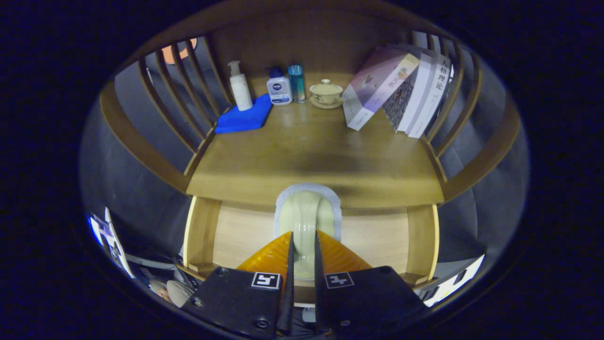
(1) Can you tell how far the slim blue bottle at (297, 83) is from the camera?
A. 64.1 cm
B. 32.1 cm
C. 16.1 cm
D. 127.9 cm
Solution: B
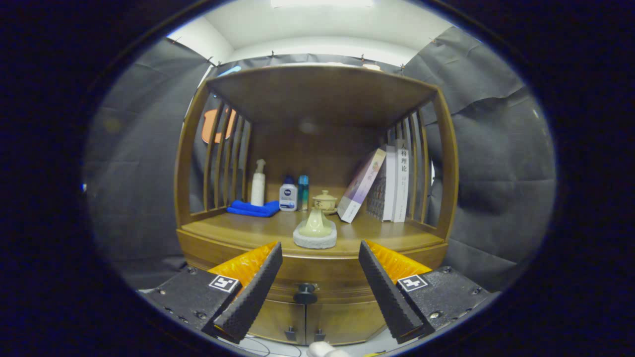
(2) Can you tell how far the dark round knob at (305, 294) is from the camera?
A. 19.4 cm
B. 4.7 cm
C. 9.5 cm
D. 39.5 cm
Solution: A
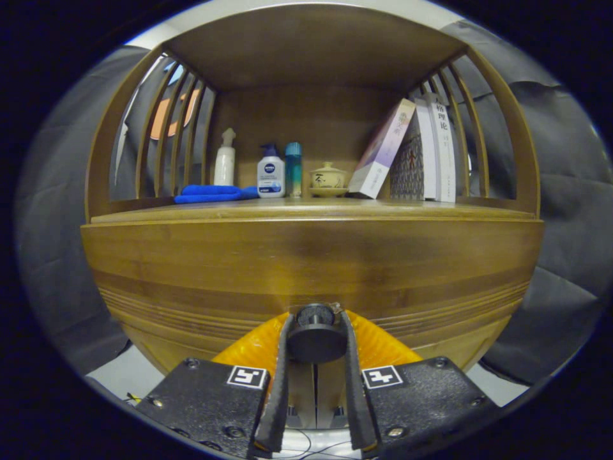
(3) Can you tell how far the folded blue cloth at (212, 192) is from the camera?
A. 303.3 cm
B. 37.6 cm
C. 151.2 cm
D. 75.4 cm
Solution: B
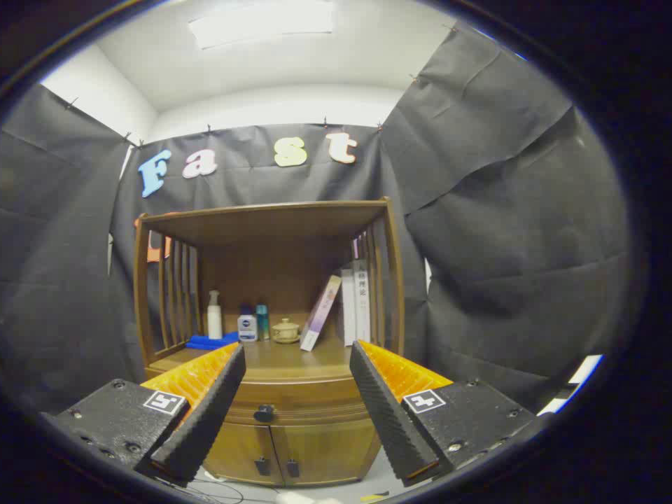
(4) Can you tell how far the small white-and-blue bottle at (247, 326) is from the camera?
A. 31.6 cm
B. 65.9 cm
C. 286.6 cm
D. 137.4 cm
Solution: B
